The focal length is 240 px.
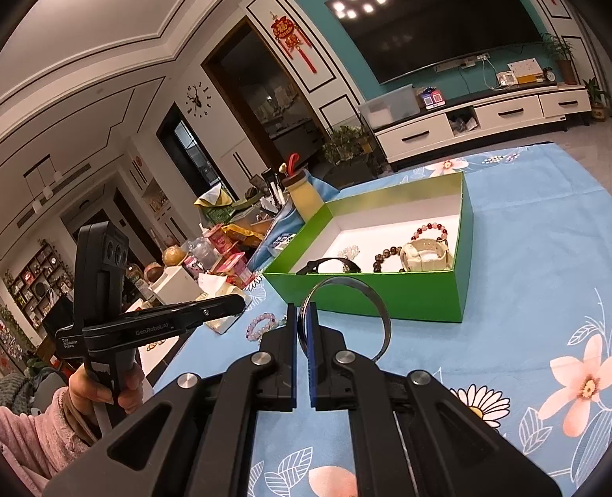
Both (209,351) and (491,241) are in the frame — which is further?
(209,351)

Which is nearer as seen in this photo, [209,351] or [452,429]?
[452,429]

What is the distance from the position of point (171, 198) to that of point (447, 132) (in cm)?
385.6

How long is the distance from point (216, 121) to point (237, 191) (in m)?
1.062

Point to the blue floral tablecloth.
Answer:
(543,267)

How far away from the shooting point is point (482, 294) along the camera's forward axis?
0.207 metres

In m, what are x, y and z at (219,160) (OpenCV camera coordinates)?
(-1.194, -1.222, 3.063)

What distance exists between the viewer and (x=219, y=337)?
0.416 metres

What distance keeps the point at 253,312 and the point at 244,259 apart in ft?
0.812

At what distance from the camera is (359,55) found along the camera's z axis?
1.544 metres

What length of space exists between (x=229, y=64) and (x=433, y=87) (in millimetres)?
2717

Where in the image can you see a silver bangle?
[380,307]

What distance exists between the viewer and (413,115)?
1492mm

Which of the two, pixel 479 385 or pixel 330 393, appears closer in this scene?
pixel 330 393

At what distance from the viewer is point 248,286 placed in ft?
1.710

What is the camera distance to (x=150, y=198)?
385.0 cm

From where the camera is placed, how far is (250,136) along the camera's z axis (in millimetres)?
2626

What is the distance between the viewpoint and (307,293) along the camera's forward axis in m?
0.325

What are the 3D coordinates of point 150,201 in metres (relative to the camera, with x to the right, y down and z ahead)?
(-2.986, -0.898, 3.910)
